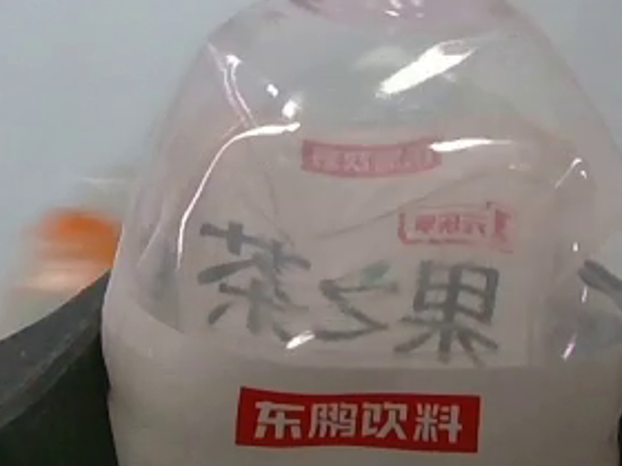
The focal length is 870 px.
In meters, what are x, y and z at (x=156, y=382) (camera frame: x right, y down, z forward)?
(-0.017, 0.016, 0.099)

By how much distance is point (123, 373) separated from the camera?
10.4cm

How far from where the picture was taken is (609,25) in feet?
2.024

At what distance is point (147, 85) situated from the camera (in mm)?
736

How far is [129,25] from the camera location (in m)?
0.781

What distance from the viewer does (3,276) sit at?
68.1 cm

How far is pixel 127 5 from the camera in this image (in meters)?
0.795

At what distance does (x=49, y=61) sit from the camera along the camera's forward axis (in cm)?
79.0

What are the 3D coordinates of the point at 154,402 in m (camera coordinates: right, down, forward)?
(-0.017, 0.019, 0.099)

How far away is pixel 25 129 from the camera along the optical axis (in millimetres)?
755

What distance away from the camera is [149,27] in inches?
30.33
